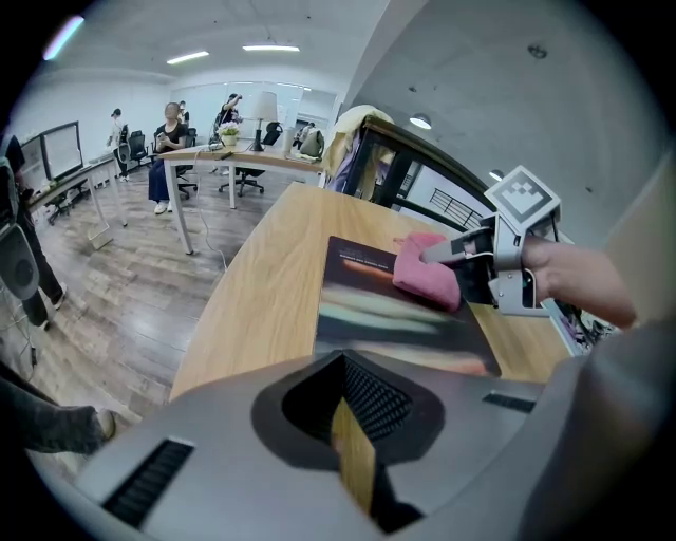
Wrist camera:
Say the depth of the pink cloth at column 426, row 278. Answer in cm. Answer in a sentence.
Relative to the camera, the pink cloth at column 426, row 278 sits at a depth of 18.2 centimeters.

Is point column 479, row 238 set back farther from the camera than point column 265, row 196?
No

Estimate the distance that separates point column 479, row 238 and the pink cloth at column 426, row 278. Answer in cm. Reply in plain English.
Straight-line distance, point column 479, row 238 to the pink cloth at column 426, row 278: 8.0 centimeters.

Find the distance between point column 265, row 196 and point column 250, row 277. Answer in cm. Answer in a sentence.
The distance of point column 265, row 196 from point column 250, row 277 is about 251.2 centimeters.

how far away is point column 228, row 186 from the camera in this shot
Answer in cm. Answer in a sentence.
The distance from the camera to point column 228, row 186 is 210.4 centimeters.

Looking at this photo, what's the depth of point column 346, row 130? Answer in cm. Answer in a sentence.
Looking through the camera, point column 346, row 130 is about 43.2 centimeters away.

